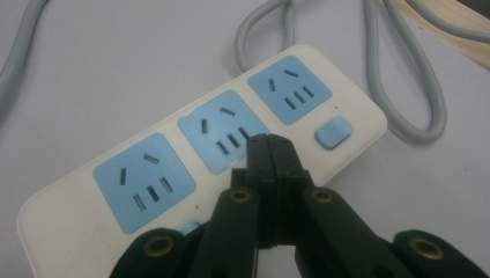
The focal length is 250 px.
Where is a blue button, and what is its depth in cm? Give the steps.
Pixel: (334, 132)
Opposite edges: (326, 123), (341, 142)
Apparent size = √((341 - 326)² + (142 - 123)²) = 24 px
Real size ≈ 1.2 cm
Distance = focal length · real size / apparent size = 250 · 1.2 / 24 = 12.5 cm
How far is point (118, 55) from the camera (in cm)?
17.1
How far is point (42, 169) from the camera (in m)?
0.14
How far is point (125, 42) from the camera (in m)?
0.18
